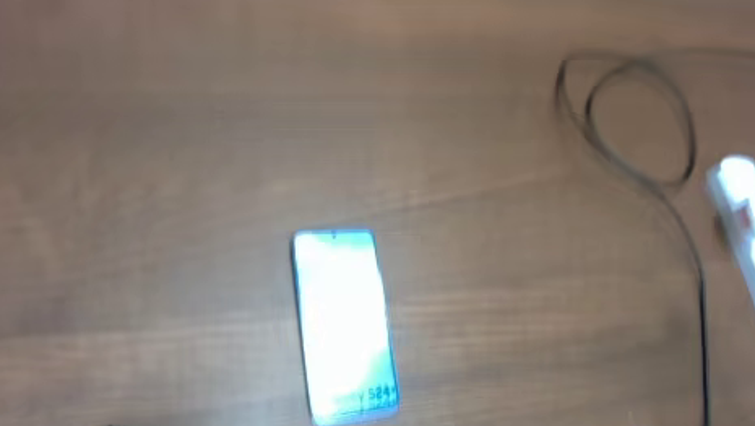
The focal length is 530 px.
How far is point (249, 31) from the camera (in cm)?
51.0
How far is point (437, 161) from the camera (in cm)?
53.3
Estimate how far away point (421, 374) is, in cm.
46.6
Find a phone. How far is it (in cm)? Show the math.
Location: (341, 306)
Endpoints: (334, 230), (356, 421)
Apparent span = √((356 − 334)² + (421 − 230)²) = 192 px
Actual span ≈ 16.6 cm
Depth = focal length × actual span / apparent span = 530 × 16.6 / 192 = 45.8 cm
